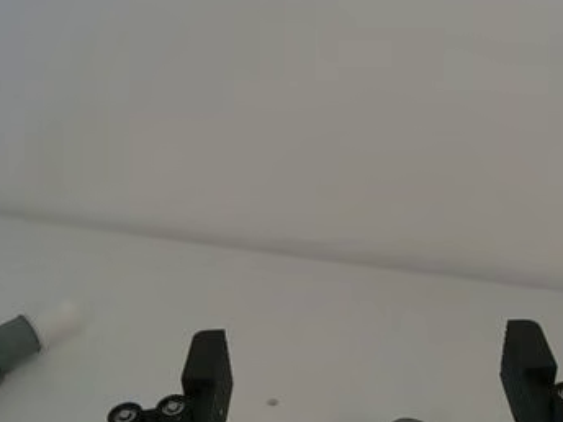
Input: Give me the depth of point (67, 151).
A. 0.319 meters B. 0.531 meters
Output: B. 0.531 meters
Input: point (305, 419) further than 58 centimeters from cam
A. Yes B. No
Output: B. No
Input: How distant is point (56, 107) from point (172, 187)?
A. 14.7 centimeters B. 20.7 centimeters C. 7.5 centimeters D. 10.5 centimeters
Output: D. 10.5 centimeters
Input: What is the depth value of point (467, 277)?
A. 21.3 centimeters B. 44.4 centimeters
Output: B. 44.4 centimeters
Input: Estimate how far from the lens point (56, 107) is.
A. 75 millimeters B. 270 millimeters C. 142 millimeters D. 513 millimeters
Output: D. 513 millimeters
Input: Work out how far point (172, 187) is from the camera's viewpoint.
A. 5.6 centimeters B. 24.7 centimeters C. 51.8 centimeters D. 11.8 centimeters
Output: C. 51.8 centimeters
